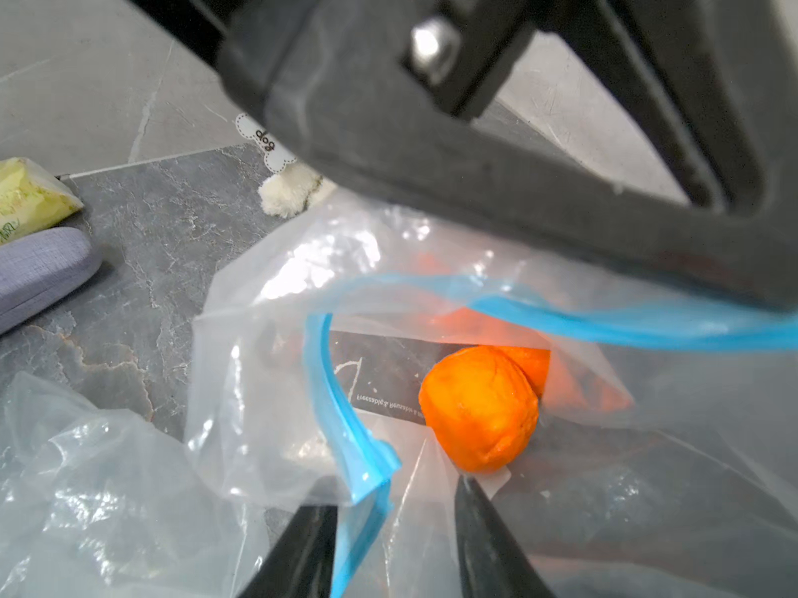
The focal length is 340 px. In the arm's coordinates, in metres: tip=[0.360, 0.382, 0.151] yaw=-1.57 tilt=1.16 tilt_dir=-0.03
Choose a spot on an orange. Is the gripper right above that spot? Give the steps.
Orange: at (476, 395)
Spot straight below the gripper: (385, 545)
Gap right in the picture ≈ 0.043 m
Gap up in the picture ≈ 0.055 m
Picture right, in the arm's axes = (cos(yaw), sin(yaw)) = (cos(-1.57), sin(-1.57)) = (0.001, -1.000)
Picture up, in the arm's axes = (-sin(yaw), cos(yaw)) = (1.000, 0.001)
Move = gap right · picture right + gap up · picture up = 0.043 · (0.001, -1.000) + 0.055 · (1.000, 0.001) = (0.055, -0.043) m
Target = tip + move = (0.360, 0.382) + (0.055, -0.043) = (0.415, 0.339) m
Length of the move = √(0.055² + (-0.043)²) = 0.070 m
Lined up (within 0.02 m)? 0.070 ≥ 0.02, so no
